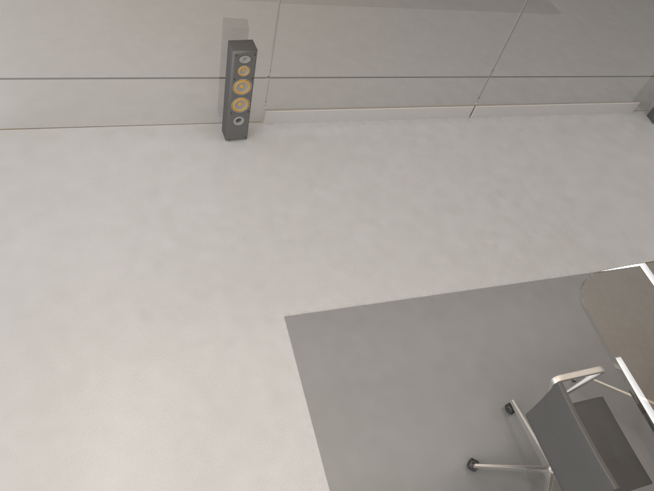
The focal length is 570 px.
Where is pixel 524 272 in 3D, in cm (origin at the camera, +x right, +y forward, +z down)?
(129, 368, 17)

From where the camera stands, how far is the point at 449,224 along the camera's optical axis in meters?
3.81

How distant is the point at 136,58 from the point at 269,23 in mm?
827

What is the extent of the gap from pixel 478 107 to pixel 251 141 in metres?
1.86

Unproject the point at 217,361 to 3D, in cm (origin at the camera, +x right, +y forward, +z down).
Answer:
(-56, 289, 59)

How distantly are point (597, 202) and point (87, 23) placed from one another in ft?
12.0

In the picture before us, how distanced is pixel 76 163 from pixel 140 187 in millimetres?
427

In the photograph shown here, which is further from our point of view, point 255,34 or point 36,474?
point 255,34

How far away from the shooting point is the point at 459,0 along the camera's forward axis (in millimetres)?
3672

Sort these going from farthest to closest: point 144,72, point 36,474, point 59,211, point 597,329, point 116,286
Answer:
point 144,72, point 59,211, point 116,286, point 597,329, point 36,474

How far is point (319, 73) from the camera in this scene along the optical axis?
3.83m

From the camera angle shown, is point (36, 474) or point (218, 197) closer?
point (36, 474)

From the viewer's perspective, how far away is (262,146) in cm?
390

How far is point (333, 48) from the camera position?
3703 mm

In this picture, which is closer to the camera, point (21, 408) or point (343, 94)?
point (21, 408)

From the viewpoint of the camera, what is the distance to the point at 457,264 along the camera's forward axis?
3.61 m

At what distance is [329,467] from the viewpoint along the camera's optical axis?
2672 mm

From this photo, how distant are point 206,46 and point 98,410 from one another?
216cm

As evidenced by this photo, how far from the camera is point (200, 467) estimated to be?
2.56 m

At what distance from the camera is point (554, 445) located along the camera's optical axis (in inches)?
93.5

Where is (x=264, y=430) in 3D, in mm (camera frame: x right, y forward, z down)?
(-299, 2720, 888)

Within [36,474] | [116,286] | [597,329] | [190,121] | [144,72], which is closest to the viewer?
[36,474]

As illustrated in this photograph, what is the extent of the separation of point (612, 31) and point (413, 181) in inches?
76.3
